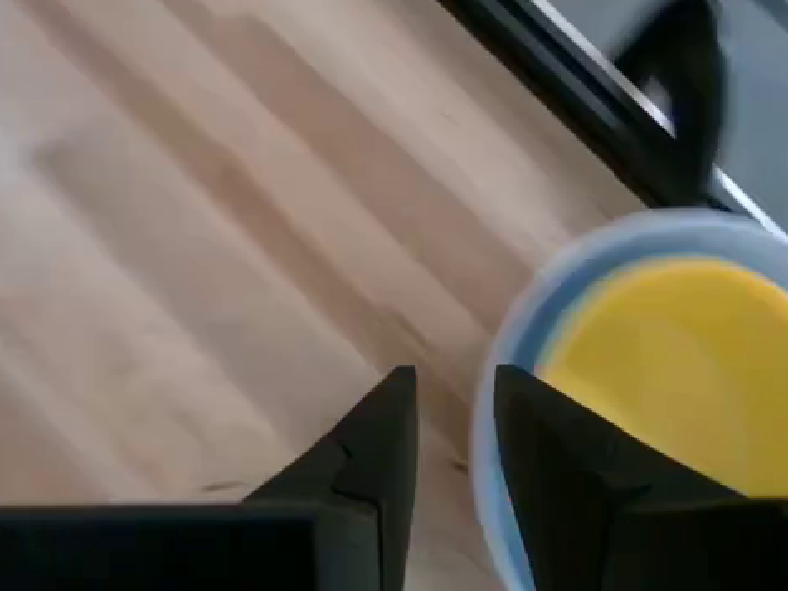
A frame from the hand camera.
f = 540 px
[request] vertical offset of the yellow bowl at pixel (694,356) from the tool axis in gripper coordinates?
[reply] down: 43 mm
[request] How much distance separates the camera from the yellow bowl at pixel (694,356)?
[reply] 215 mm
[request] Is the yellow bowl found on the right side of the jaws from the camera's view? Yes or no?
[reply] yes
